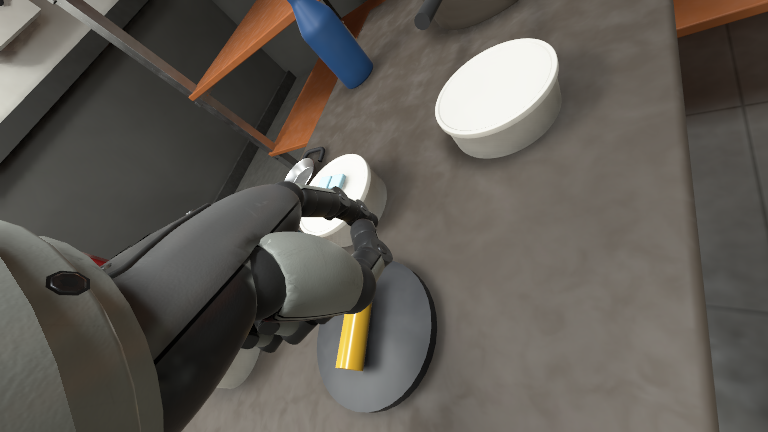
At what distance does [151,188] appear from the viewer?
258.5cm

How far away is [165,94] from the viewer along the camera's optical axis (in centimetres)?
267.7

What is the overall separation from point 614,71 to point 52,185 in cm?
321.8

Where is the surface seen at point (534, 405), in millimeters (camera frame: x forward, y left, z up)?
(252, -128, -161)

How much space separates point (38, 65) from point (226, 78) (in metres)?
1.320

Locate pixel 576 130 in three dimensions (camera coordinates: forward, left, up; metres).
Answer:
(0.346, -0.224, 0.099)

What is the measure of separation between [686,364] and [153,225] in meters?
3.257

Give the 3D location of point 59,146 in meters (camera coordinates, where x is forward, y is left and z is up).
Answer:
(2.178, 2.379, 0.509)

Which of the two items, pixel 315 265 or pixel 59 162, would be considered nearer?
pixel 315 265

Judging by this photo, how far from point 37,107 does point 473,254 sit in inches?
123.30

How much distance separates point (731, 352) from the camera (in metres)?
0.663

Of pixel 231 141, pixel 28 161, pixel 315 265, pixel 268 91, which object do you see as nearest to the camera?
pixel 315 265

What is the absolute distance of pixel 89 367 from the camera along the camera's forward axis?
0.110 ft

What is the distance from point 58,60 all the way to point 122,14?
0.605 m

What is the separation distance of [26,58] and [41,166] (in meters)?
0.748

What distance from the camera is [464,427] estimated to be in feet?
0.901

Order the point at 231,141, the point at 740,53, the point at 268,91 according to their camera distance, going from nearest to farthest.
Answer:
the point at 740,53
the point at 231,141
the point at 268,91

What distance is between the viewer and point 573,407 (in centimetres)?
23.7

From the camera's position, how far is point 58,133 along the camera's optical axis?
2176mm

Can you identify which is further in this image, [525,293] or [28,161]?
[28,161]

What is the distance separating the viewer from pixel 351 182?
0.467 meters

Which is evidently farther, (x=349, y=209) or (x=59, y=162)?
(x=59, y=162)

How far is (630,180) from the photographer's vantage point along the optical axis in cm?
28.8
